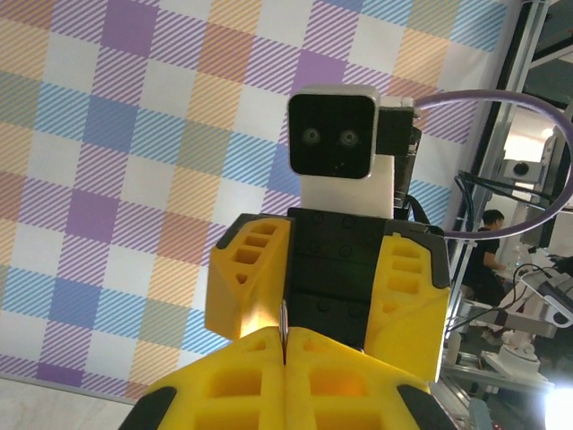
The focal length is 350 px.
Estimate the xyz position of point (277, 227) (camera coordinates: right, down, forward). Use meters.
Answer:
(-0.002, 0.005, 0.159)

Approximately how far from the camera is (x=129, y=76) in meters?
0.636

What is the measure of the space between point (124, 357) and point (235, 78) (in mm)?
584

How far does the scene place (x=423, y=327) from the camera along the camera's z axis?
0.359 feet

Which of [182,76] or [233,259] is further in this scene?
[182,76]

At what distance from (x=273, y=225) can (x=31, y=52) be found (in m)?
0.709

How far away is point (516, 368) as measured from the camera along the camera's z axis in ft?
3.649

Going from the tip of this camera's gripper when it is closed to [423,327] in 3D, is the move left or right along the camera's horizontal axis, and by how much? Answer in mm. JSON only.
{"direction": "right", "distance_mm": 43}

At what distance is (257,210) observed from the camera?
26.67 inches

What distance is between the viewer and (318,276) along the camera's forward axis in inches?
7.21

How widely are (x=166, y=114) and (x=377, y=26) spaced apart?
0.423m

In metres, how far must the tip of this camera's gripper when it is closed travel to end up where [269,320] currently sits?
0.056

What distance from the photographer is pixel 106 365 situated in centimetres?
69.4

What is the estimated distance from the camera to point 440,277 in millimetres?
123

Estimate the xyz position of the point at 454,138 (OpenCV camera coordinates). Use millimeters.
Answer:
(332, -149, 670)

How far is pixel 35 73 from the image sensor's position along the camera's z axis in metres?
0.629

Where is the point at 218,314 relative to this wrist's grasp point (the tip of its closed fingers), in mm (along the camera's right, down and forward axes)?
(-23, 0, 32)

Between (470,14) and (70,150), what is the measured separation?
78.7 centimetres

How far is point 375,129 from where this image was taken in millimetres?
161

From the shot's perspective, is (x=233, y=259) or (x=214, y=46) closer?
(x=233, y=259)

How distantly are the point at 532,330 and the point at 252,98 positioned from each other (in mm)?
707

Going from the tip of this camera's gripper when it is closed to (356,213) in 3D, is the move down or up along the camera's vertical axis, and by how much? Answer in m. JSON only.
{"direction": "up", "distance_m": 0.037}

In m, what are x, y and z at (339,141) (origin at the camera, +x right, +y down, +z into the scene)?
(0.028, -0.036, 0.167)

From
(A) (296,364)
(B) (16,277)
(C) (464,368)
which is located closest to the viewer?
(A) (296,364)

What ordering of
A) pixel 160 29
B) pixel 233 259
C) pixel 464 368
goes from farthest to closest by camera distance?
1. pixel 464 368
2. pixel 160 29
3. pixel 233 259

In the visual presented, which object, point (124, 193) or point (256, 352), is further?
point (124, 193)

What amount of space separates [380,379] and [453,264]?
67.5 centimetres
